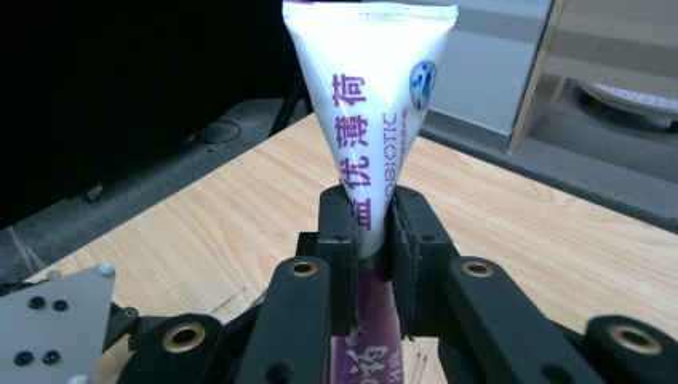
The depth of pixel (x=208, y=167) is 148.7 cm.
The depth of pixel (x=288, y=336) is 5.3 cm.
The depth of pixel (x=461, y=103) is 139.1 cm.
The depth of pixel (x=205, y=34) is 137.3 cm.
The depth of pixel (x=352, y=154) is 8.4 cm.
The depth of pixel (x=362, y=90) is 8.0 cm.
